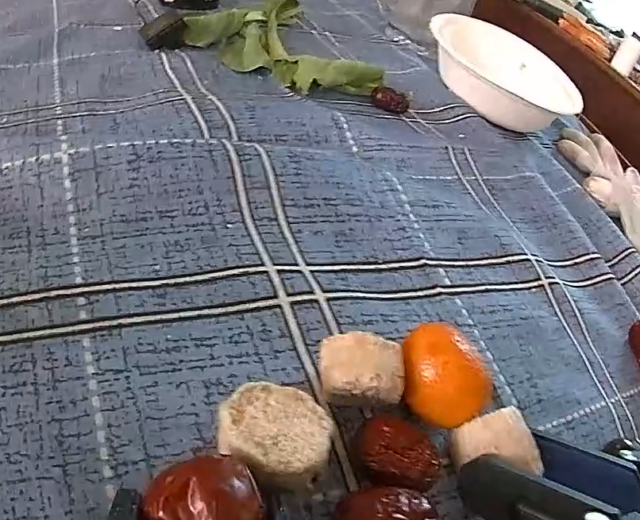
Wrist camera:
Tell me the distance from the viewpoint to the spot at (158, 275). 171 millimetres.
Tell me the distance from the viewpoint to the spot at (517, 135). 405 millimetres.
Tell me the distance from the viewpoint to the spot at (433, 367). 146 millimetres.
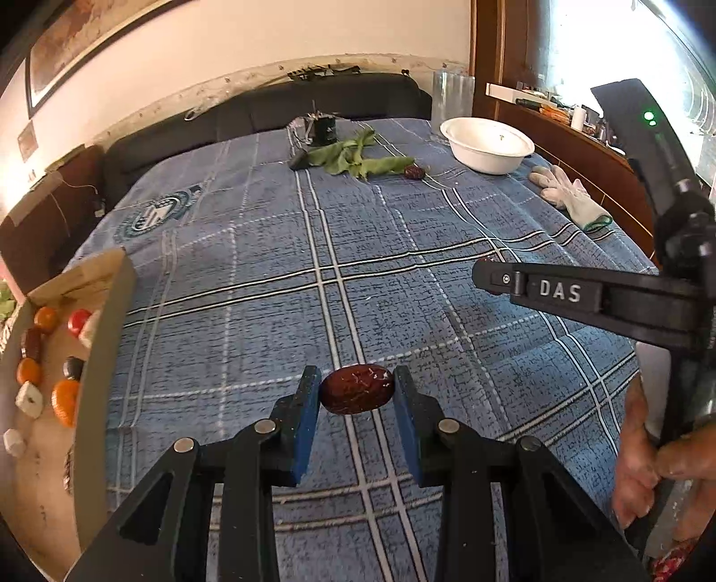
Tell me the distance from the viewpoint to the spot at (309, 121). 404 millimetres.
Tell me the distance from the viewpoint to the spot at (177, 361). 158 millimetres.
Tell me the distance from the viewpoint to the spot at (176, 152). 999 millimetres.
